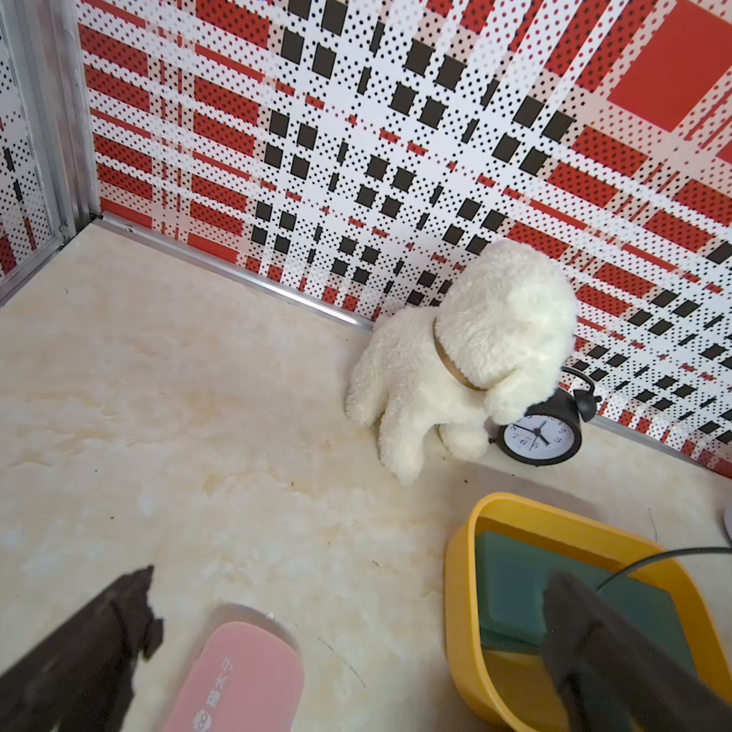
**Would a person facing the camera need to reach to their right to get the alarm clock?**
No

**Of right or left, which half of the picture lacks the alarm clock?**
Left

